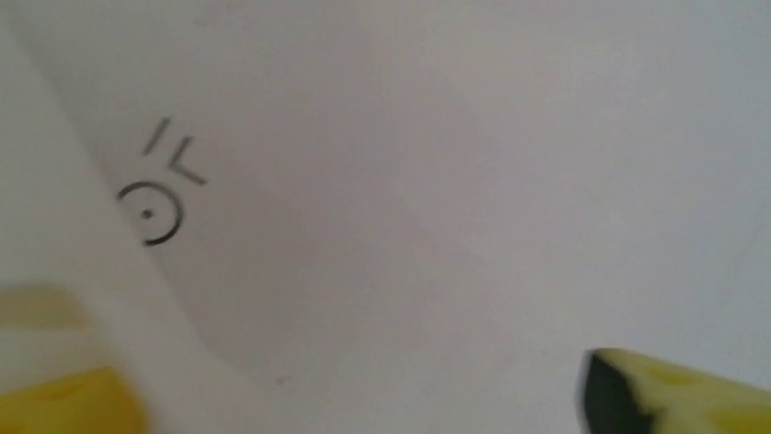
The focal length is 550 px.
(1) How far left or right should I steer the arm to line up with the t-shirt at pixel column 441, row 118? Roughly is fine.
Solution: That's 2cm right.
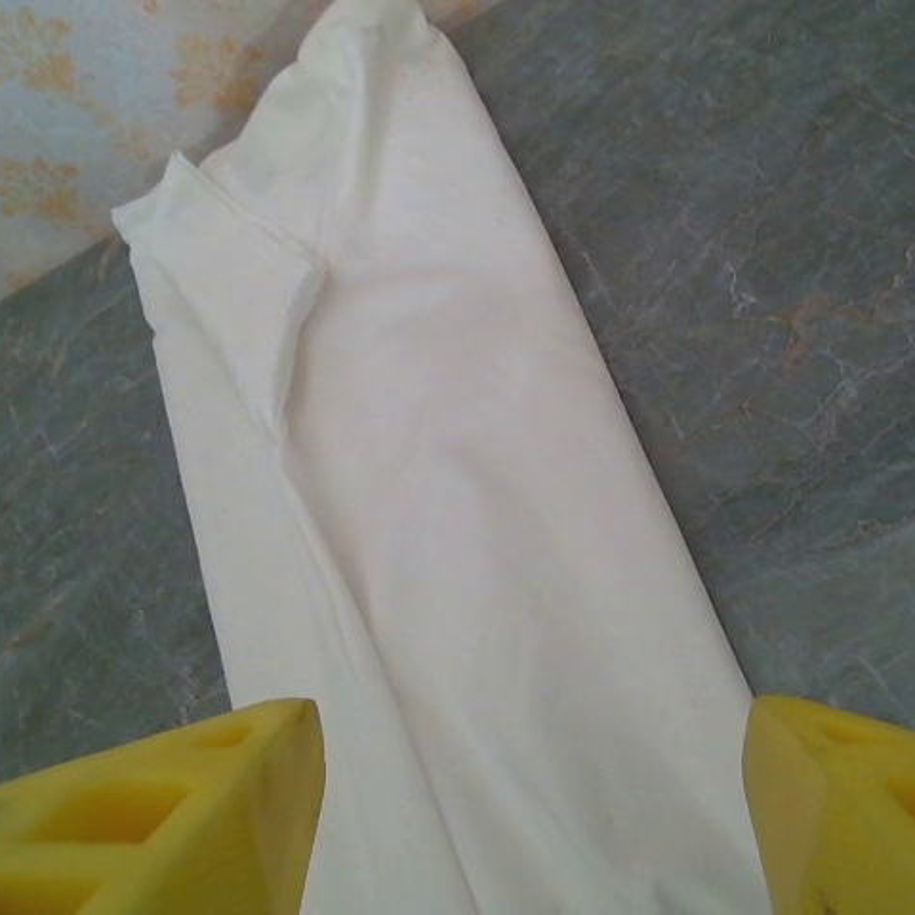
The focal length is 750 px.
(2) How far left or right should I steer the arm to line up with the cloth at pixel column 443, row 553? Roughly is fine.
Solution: That's 3cm left.
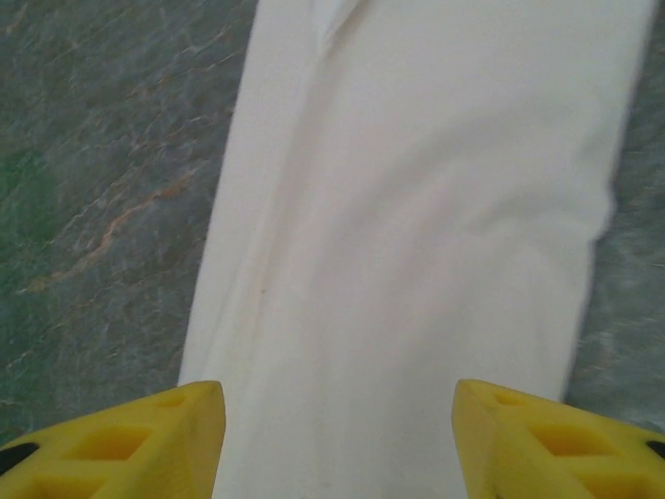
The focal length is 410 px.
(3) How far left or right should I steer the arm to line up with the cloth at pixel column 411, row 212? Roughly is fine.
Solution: That's 4cm right.
